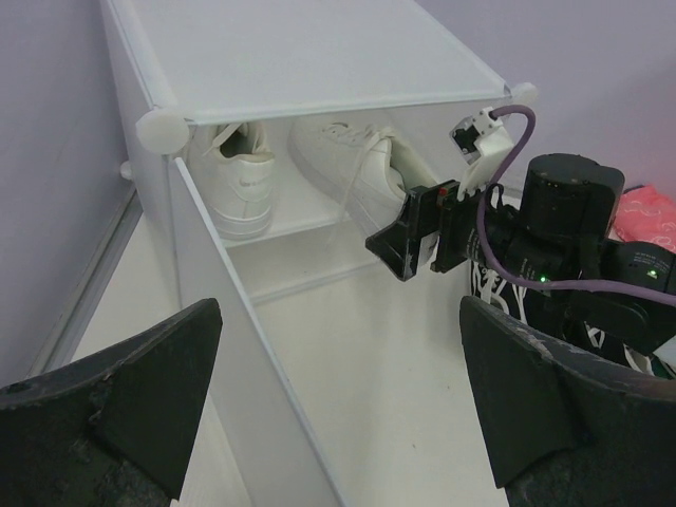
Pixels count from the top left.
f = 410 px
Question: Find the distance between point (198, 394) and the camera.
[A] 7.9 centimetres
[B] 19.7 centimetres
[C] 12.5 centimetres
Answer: C

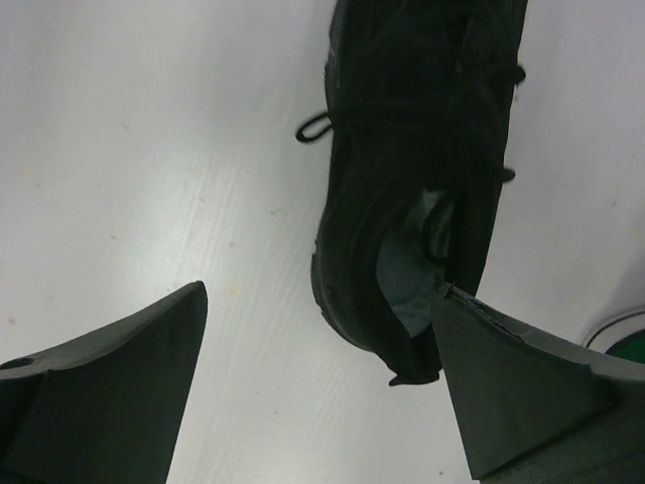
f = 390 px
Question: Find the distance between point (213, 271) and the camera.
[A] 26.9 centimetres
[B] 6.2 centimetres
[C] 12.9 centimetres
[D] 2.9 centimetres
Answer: A

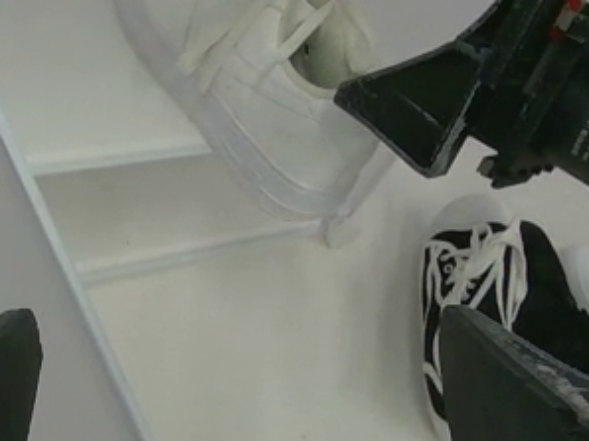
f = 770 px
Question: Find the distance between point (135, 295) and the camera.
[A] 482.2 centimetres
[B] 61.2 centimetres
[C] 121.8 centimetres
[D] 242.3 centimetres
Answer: B

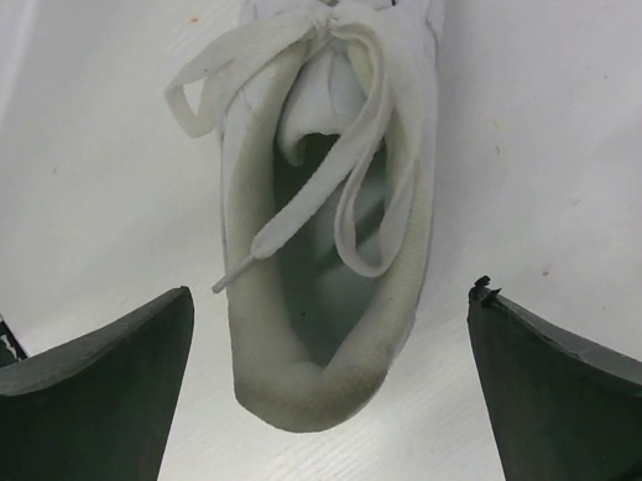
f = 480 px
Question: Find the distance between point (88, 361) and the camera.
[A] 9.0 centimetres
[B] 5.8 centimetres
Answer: A

